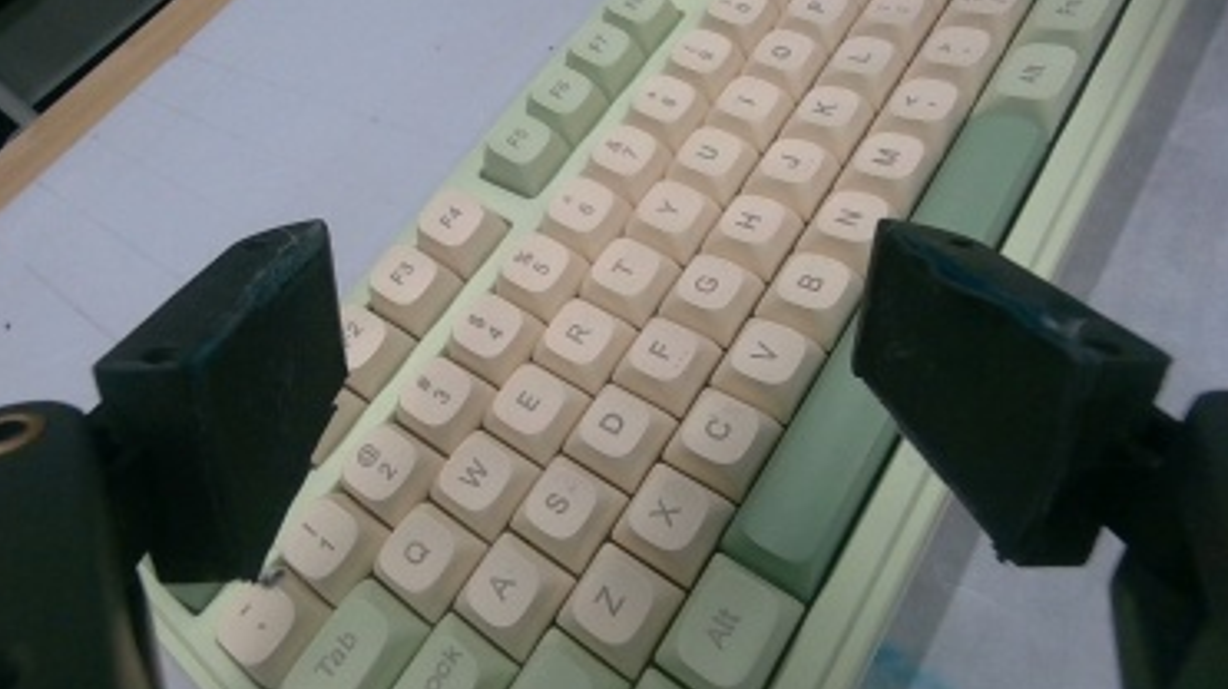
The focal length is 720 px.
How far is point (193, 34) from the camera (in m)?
0.358
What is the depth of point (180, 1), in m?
0.417
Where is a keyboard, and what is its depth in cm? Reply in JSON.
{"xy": [614, 515], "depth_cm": 14.0}
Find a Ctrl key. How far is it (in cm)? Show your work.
Position in the image: (736, 624)
Opposite edges: (683, 608), (773, 663)
Size in the image = √((773 − 683)² + (663 − 608)²) = 105 px
Real size ≈ 1.7 cm
Depth = focal length × real size / size in the image = 720 × 1.7 / 105 = 11.7 cm
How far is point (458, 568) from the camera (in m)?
0.141
